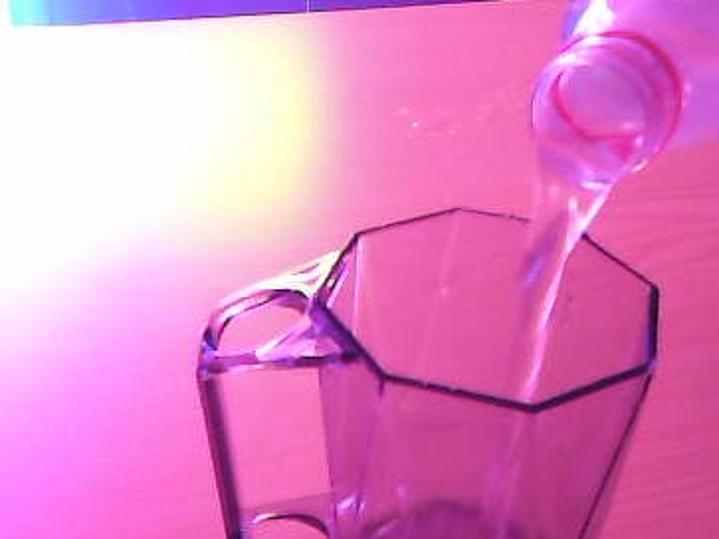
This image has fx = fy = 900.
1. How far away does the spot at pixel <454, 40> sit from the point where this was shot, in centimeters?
67.4 cm.
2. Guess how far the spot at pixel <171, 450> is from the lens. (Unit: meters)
0.308 m.
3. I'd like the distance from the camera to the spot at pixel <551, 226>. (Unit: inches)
9.1 in.
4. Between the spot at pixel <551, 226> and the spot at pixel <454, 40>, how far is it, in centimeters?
47.2 cm.
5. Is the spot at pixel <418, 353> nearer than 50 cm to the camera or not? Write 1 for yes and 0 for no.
1
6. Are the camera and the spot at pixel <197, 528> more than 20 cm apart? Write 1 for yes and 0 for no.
1
